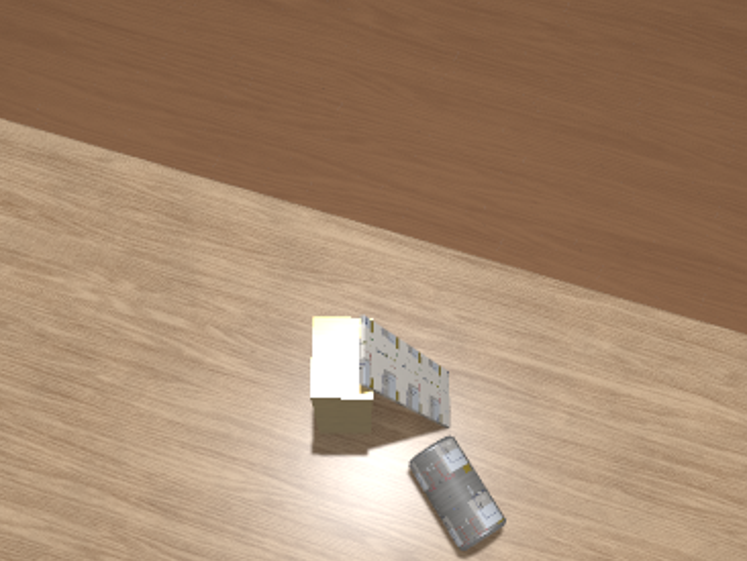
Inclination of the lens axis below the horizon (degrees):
69 deg
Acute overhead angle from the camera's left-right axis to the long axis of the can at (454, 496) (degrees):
59 deg
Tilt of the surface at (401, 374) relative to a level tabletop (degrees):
65 deg
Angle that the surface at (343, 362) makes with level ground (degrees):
0 deg
